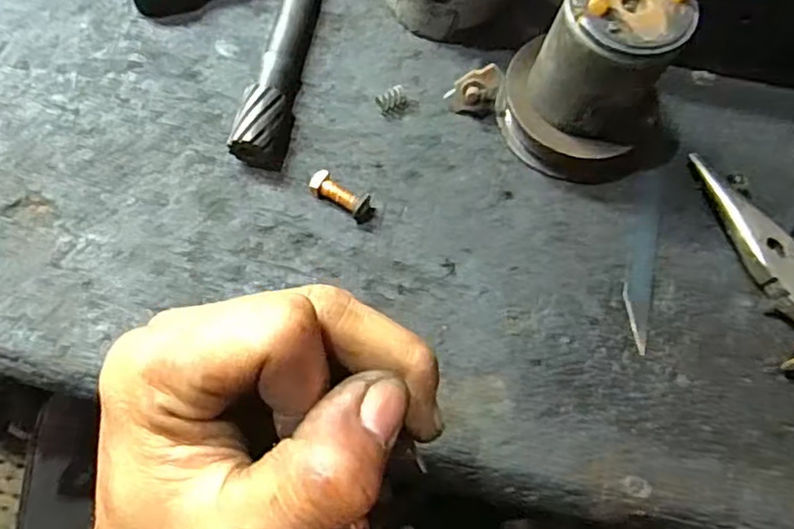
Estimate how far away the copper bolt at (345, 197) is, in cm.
30.8
